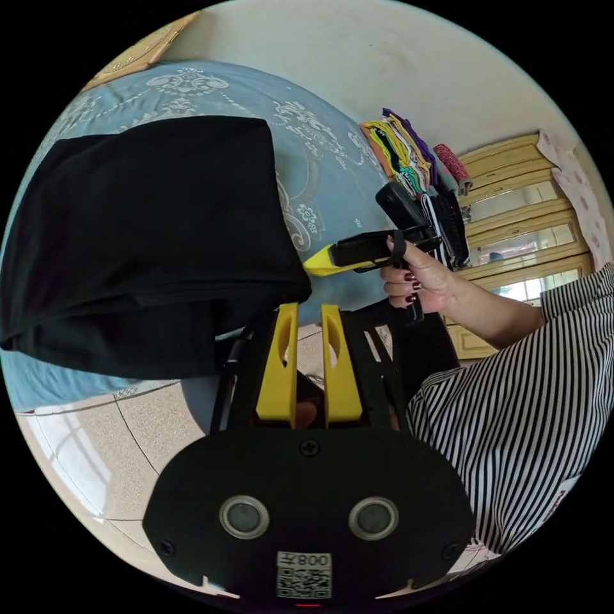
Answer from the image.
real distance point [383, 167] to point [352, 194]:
73.7 centimetres.
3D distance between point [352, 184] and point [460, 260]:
126.0 centimetres.
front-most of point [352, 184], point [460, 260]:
Point [352, 184].
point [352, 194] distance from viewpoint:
57.5 centimetres.
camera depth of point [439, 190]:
119.6 centimetres.
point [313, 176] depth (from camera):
45.9 centimetres.
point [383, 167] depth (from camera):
92.5 centimetres.
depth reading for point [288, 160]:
40.5 centimetres.
